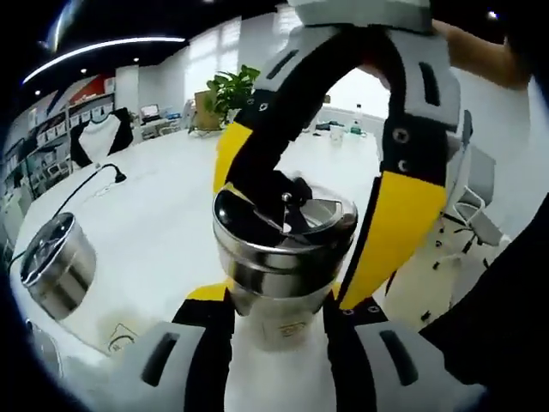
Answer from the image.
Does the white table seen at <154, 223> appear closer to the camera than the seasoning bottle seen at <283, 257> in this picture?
no
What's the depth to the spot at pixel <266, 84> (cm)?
7.7 cm
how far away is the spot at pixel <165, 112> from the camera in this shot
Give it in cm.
262.0 cm
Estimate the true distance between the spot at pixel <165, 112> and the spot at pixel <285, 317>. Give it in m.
3.822 m
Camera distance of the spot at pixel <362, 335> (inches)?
2.0 in
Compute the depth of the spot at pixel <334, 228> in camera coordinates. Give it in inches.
2.5 in
